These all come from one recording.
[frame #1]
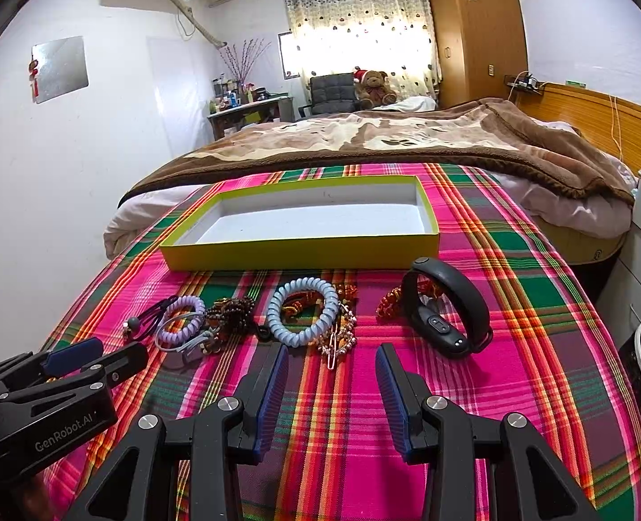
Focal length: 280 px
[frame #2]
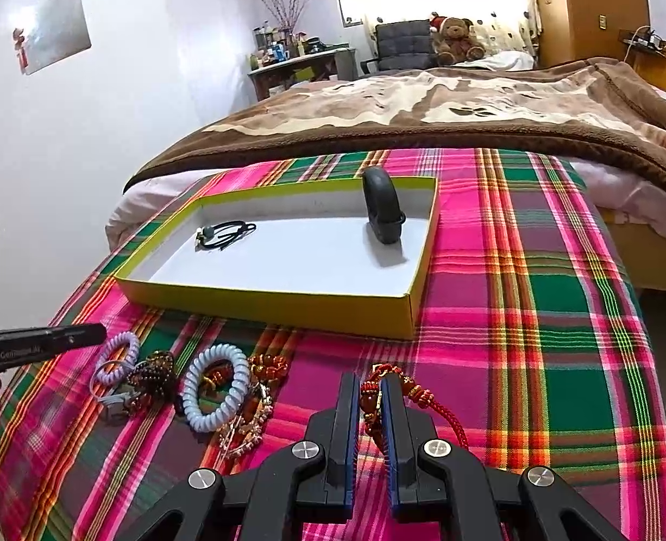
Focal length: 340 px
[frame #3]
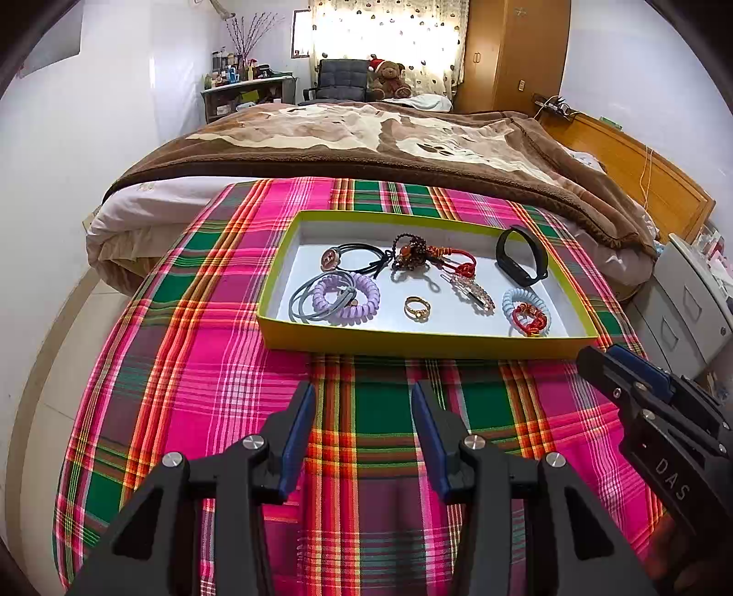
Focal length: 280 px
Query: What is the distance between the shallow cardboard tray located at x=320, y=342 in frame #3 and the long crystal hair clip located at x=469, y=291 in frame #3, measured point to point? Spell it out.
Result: Fifteen centimetres.
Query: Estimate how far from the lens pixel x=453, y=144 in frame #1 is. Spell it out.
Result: Eighty-nine centimetres.
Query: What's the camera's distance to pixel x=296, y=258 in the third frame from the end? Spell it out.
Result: Twenty-four centimetres.
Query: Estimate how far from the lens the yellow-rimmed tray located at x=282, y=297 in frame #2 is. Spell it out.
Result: Nineteen centimetres.
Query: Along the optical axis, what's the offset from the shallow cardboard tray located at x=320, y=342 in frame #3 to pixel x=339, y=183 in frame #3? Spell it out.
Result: Twenty centimetres.
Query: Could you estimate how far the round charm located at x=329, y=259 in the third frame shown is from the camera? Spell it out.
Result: Twenty-five centimetres.
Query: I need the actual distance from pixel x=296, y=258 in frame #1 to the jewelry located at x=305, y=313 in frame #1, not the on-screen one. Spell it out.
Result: Five centimetres.
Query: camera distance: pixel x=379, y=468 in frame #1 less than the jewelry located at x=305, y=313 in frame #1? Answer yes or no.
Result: Yes.
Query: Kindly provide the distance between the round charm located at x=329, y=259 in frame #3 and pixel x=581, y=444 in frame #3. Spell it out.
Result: Twenty-seven centimetres.
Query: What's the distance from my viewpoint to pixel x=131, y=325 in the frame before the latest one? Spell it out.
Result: Twenty-six centimetres.
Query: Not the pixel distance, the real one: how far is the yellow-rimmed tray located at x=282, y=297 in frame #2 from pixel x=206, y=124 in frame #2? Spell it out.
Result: Two hundred thirteen centimetres.
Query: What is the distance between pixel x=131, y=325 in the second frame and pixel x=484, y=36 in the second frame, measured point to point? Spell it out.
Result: Two hundred seventy-one centimetres.
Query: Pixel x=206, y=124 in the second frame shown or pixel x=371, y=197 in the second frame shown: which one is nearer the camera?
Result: Pixel x=371, y=197 in the second frame shown.
